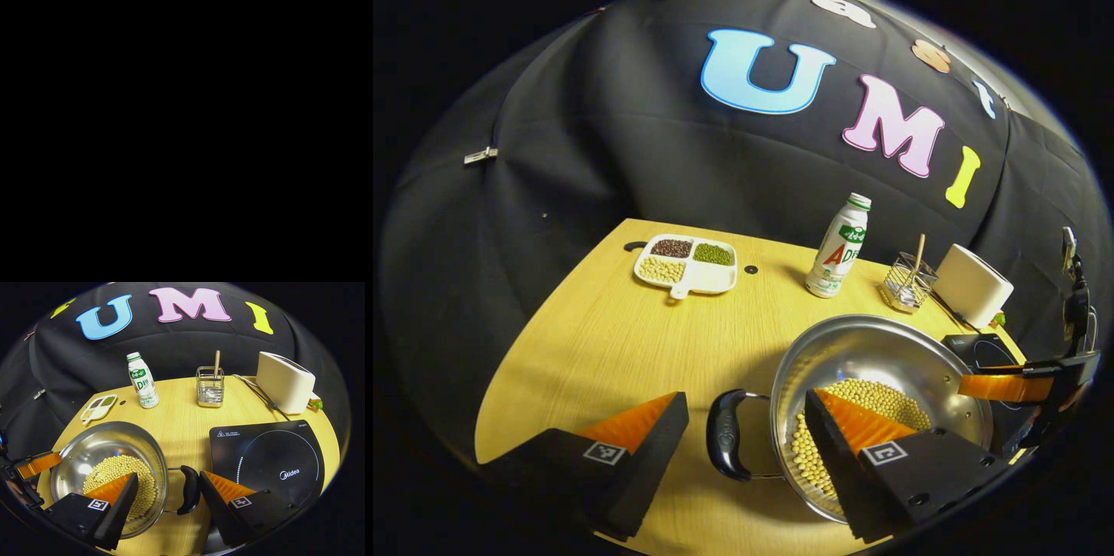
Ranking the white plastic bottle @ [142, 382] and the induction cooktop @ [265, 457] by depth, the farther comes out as the white plastic bottle.
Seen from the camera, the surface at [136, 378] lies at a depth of 12.0 in.
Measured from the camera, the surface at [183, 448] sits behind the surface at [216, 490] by 6.5 in.
